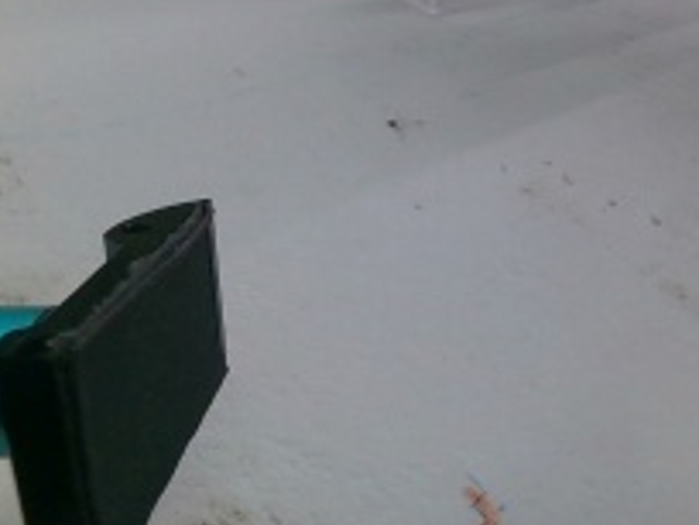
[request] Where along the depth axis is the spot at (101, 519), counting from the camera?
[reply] Roughly 3 inches
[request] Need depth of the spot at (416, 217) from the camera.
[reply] Roughly 8 inches
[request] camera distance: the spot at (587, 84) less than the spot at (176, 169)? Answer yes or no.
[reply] No
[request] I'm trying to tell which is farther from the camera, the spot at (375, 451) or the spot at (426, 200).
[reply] The spot at (426, 200)
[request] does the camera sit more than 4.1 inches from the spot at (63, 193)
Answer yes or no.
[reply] Yes
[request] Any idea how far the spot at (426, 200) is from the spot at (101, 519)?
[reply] Roughly 6 inches
